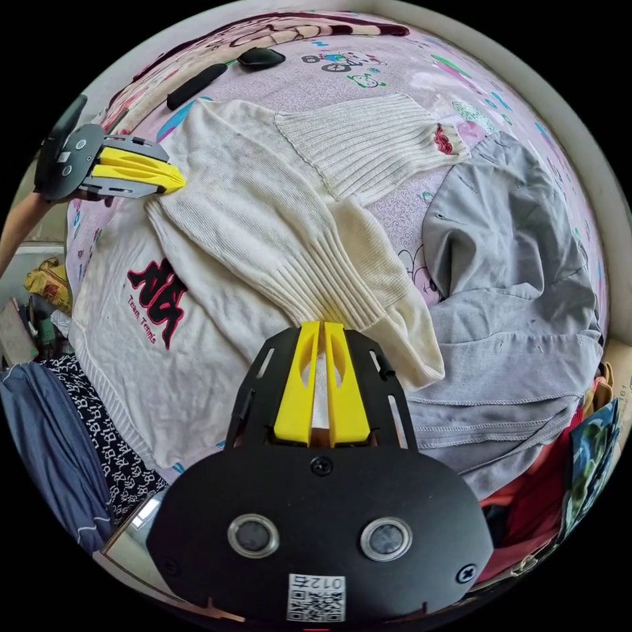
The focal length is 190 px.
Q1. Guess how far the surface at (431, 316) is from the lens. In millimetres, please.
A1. 209 mm

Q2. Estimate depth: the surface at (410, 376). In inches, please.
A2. 7.7 in

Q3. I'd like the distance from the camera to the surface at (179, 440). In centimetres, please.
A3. 25.5 cm

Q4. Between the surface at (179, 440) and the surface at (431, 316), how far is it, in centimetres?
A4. 48.1 cm

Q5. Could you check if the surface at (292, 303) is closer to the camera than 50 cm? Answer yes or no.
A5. Yes

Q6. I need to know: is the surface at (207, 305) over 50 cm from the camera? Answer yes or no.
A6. No

